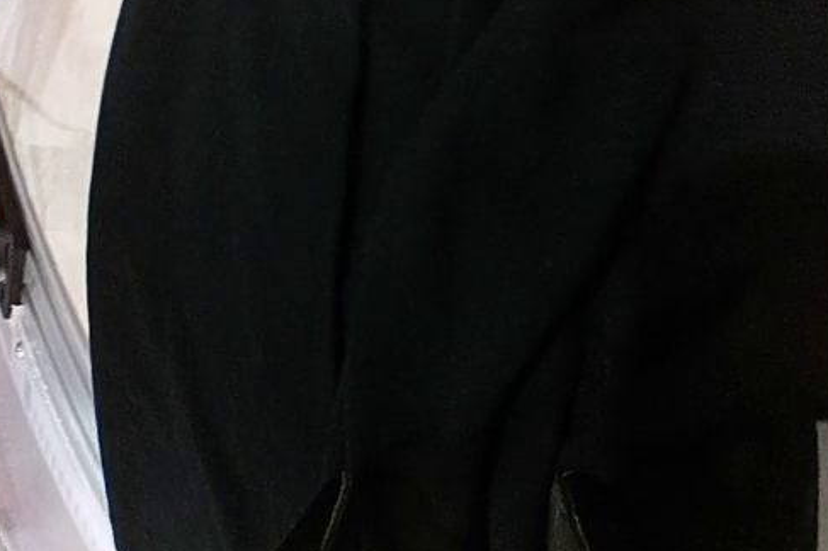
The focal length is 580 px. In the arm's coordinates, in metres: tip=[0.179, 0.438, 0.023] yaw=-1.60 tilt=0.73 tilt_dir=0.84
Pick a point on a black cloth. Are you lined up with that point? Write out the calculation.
Black cloth: pixel (543, 133)
Spot straight below the gripper: (482, 482)
Gap right in the image ≈ 0.013 m
Gap up in the image ≈ 0.063 m
Image right, in the arm's axes = (cos(yaw), sin(yaw)) = (cos(-1.60), sin(-1.60)) = (-0.029, -1.000)
Image up, in the arm's axes = (-sin(yaw), cos(yaw)) = (1.000, -0.029)
Move = gap right * image right + gap up * image up = 0.013 * (-0.029, -1.000) + 0.063 * (1.000, -0.029) = (0.063, -0.015) m
Goal = tip + move = (0.179, 0.438) + (0.063, -0.015) = (0.242, 0.423) m
Length of the move = sqrt(0.063^2 + (-0.015)^2) = 0.065 m
Lined up (within 0.02 m)? 0.065 >= 0.02, so no
